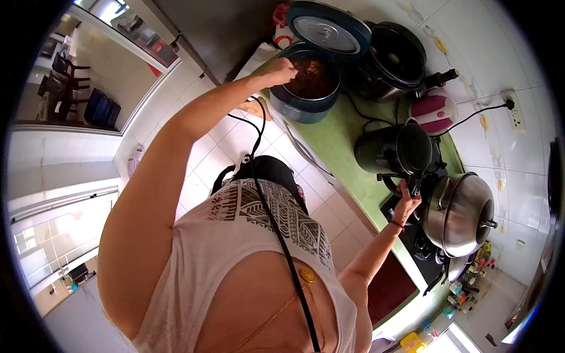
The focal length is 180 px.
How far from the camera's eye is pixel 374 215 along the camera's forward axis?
0.649 metres

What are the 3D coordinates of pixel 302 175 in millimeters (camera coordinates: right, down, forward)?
(122, -61, 1355)

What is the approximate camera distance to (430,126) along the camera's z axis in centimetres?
46.1

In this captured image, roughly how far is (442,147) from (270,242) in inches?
35.00

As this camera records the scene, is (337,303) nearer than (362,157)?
Yes

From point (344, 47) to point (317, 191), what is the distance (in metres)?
1.108

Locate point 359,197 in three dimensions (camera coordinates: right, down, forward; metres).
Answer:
(0.275, 0.053, 0.636)

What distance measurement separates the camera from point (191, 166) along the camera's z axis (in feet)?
4.259

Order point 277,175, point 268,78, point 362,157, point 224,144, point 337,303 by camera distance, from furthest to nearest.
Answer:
point 224,144 > point 362,157 > point 277,175 > point 268,78 > point 337,303

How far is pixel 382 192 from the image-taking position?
0.627 m

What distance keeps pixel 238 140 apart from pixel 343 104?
89.4 cm

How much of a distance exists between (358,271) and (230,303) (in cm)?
37.4

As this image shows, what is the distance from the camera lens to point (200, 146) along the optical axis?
4.003 ft

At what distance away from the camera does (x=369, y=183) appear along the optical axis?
2.049 feet

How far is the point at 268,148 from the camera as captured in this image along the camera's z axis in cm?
128.3

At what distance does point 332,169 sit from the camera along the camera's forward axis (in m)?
0.629

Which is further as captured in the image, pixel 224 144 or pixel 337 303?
pixel 224 144

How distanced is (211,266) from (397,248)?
78.9 cm

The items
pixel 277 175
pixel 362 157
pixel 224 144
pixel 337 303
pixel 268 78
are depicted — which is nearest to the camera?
pixel 337 303

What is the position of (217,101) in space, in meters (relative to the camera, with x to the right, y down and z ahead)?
(-0.121, -0.143, 0.280)

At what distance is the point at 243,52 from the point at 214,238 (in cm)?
115.6

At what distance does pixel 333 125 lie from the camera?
61.2cm
